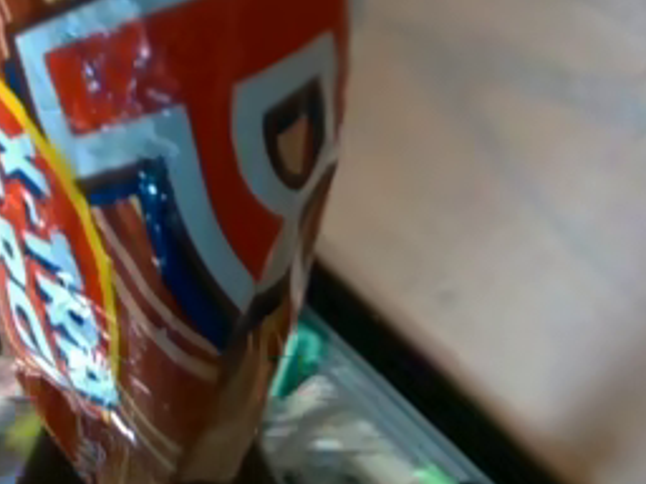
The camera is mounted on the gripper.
In the real scene, the surface at (430,336) and the surface at (321,379) are separated by 0.082 meters, point to point.
Along the camera's viewing axis, the surface at (102,402) is 0.068 meters out.
The surface at (321,379) has a depth from the camera of 0.421 meters.
Measured in 3D, the distance from the surface at (440,422) to the surface at (644,51) is 0.222 meters.
